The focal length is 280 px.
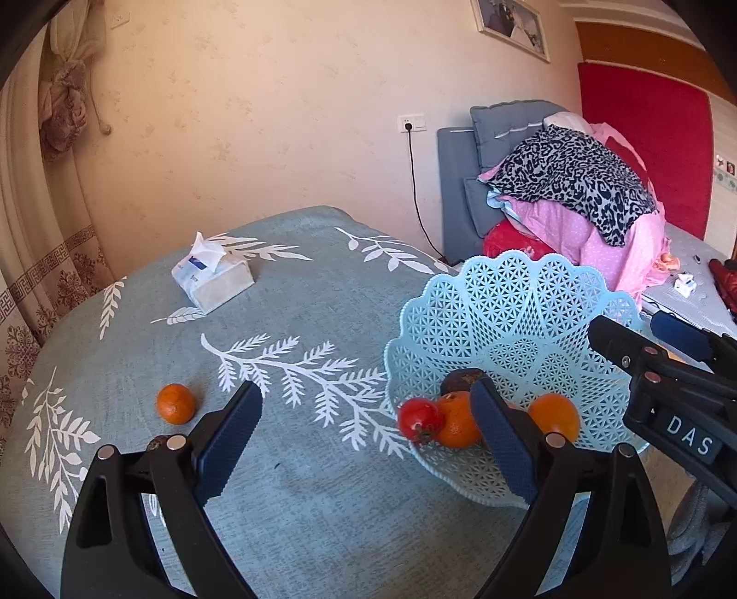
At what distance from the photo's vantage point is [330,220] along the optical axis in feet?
1.781

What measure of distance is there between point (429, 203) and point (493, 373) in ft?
4.827

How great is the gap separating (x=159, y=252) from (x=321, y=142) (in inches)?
33.01

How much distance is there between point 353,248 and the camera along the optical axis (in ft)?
1.460

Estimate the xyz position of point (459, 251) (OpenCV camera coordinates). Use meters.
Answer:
(0.551, -0.310, 1.595)

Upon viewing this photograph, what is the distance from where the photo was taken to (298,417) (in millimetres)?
217

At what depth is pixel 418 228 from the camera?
156.5 centimetres

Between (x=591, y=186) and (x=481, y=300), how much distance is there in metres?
1.061

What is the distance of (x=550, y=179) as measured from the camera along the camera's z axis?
1.002 metres

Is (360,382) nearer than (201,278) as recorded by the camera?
Yes

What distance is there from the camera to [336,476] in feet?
0.568

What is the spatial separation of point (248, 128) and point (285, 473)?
3.876 feet

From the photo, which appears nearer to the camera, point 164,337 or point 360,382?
point 360,382

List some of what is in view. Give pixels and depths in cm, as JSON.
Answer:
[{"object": "dark fruit", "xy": [456, 381], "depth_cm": 19.6}, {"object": "teal tablecloth", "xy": [300, 323], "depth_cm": 31.6}, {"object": "light blue lattice basket", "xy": [544, 304], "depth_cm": 22.9}, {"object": "tissue pack", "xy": [212, 281], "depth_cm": 34.1}, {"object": "red tomato", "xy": [419, 419], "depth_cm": 14.3}]

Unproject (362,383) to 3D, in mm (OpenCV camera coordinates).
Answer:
(-3, 69, 241)

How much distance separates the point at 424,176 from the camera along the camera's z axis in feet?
4.659

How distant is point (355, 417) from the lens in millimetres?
213

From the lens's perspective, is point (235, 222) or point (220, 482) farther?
point (235, 222)
